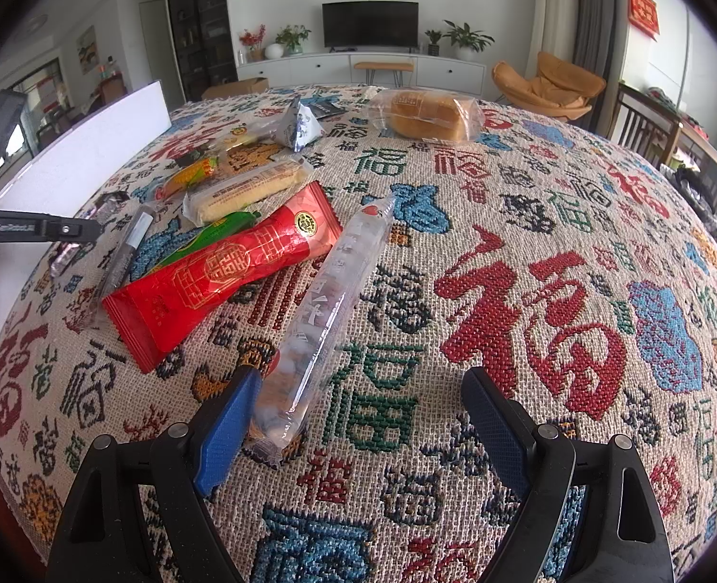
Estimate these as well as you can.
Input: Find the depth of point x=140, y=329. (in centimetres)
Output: Its depth is about 11.9cm.
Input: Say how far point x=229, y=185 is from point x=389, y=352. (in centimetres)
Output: It's about 17.5cm.
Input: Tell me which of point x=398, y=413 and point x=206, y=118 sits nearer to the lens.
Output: Point x=398, y=413 is closer.
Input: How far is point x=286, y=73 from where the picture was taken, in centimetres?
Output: Estimated at 226.9cm.
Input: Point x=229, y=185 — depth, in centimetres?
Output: It's about 20.4cm away.
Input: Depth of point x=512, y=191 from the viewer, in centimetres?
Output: It's 21.4cm away.
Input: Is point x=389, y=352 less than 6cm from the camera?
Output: no
